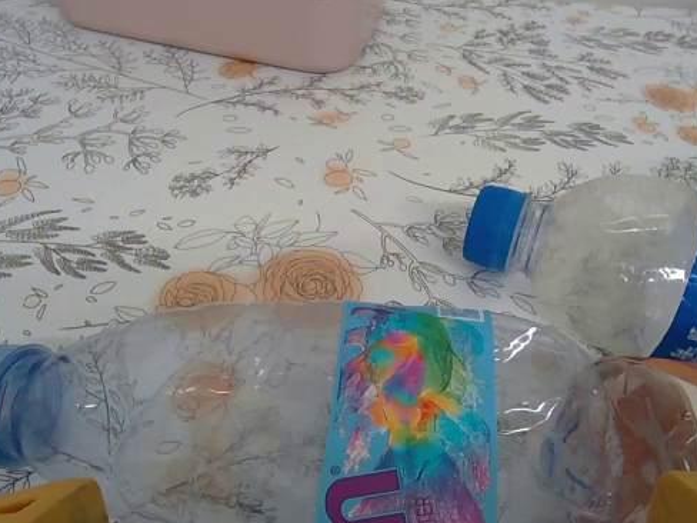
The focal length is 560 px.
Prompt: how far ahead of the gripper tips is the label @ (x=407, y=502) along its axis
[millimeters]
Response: 17 millimeters ahead.

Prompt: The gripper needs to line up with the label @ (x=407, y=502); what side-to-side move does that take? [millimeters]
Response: Maybe 7 millimeters right.

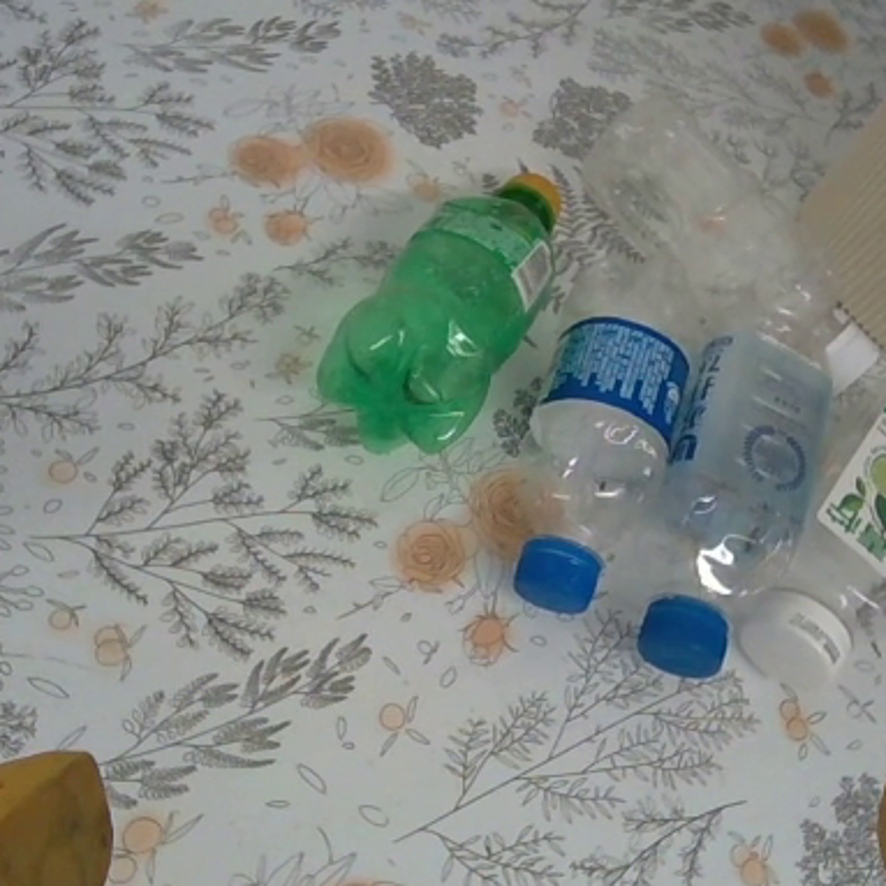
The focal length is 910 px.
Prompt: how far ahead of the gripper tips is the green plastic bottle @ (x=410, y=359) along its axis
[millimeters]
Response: 233 millimeters ahead.

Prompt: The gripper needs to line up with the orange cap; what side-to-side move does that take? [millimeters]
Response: Maybe 18 millimeters right.

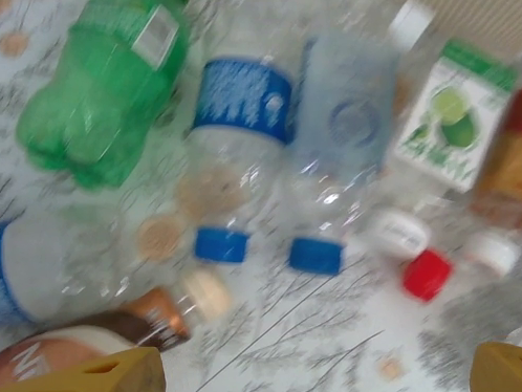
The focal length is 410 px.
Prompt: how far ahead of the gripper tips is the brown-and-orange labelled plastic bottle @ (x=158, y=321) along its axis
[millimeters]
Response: 100 millimeters ahead.

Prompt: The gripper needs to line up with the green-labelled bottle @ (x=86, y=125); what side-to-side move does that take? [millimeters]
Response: Maybe 114 millimeters left.

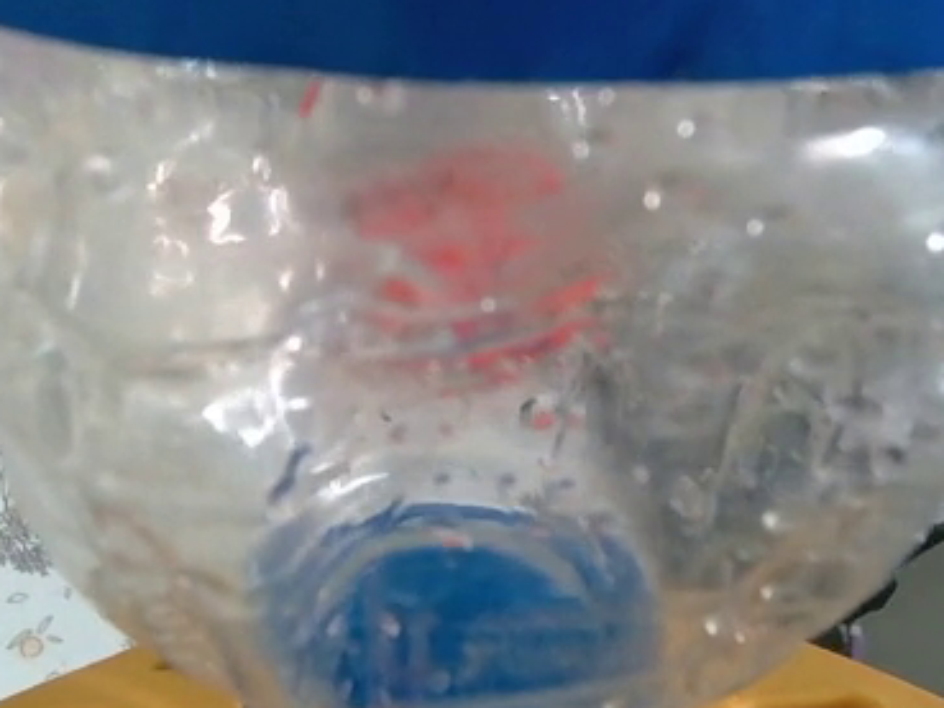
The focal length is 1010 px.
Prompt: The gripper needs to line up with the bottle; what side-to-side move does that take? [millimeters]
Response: Maybe 1 millimeter right.

